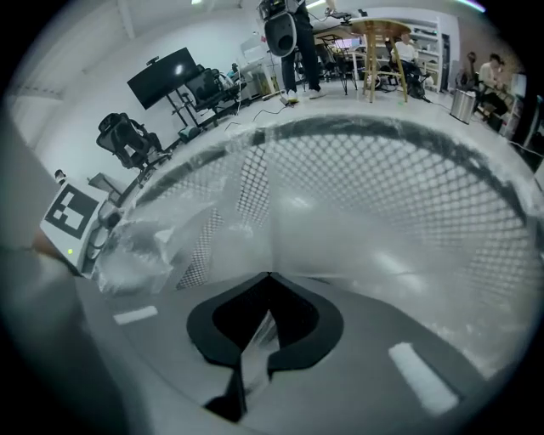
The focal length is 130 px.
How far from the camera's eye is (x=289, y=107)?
108.6 centimetres

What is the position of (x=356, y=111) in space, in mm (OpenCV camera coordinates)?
(586, -699, 646)

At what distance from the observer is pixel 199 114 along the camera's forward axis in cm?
214.4

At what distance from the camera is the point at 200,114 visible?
2155 mm

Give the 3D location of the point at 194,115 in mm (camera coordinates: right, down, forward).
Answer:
(-1650, -2095, 2089)

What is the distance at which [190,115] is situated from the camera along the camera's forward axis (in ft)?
6.55

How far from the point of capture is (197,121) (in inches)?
87.73

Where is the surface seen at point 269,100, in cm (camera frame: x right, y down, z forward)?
(-4.3, -194.0, 178.9)

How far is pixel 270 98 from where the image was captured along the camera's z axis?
196.5cm

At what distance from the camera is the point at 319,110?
0.80 m

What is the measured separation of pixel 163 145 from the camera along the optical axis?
208.2cm

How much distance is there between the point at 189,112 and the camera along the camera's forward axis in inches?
76.76
